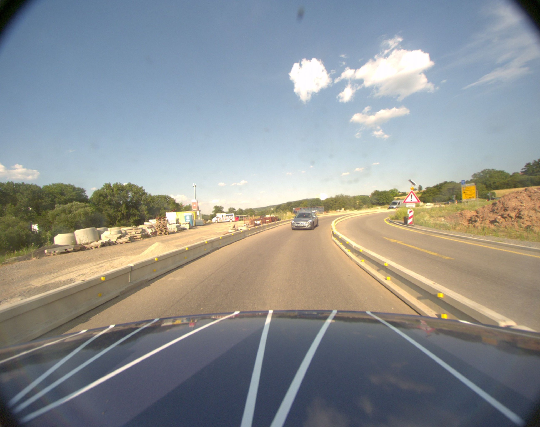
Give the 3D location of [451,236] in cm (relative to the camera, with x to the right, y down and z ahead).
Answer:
(907, 106, 951)

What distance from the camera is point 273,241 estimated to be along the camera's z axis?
10.6 meters

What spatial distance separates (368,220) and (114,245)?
24126 mm

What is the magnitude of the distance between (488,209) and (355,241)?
600 inches

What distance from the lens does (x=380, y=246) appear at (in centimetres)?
826

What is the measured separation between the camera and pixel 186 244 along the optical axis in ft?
39.6

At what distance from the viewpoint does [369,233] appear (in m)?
12.7

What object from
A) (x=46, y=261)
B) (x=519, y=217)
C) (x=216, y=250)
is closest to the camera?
(x=216, y=250)

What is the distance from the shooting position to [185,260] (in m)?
5.99

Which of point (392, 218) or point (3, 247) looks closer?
point (392, 218)

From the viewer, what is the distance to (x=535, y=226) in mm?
10571

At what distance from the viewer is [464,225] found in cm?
1533

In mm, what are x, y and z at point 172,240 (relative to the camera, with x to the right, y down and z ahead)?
(-7319, 1842, 14110)

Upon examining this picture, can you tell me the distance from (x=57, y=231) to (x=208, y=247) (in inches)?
4262

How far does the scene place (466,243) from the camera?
8.16 meters

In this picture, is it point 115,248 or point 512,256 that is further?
point 115,248

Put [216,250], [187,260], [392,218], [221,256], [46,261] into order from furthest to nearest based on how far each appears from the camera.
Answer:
[392,218] → [46,261] → [216,250] → [221,256] → [187,260]

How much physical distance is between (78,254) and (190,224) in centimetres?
1625

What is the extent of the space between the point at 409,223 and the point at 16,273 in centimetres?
2156

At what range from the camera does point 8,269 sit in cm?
877

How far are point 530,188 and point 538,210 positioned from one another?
9.07 meters

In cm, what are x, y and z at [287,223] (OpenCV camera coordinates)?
(189, 90, 2199)
